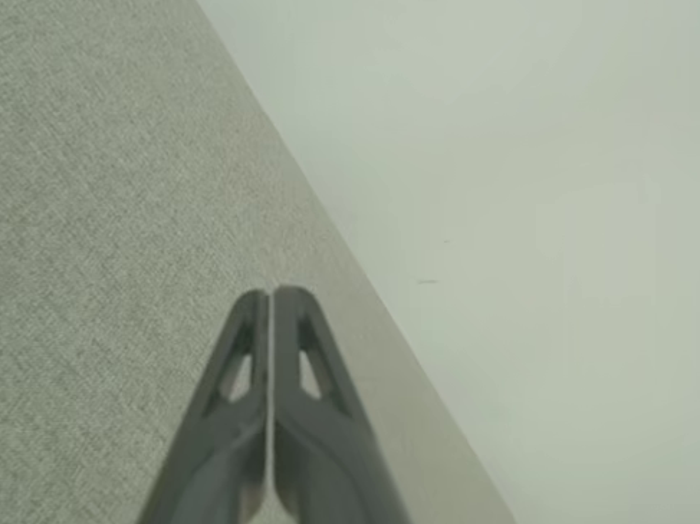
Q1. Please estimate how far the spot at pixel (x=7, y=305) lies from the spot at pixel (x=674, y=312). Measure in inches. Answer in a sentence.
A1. The spot at pixel (x=674, y=312) lies at a distance from the spot at pixel (x=7, y=305) of about 26.1 inches.

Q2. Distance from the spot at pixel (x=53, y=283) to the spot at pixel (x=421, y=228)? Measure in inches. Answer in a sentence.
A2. The direct distance between the spot at pixel (x=421, y=228) and the spot at pixel (x=53, y=283) works out to 19.2 inches.

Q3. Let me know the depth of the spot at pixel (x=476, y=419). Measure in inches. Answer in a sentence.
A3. The range from the camera to the spot at pixel (x=476, y=419) is 30.7 inches.

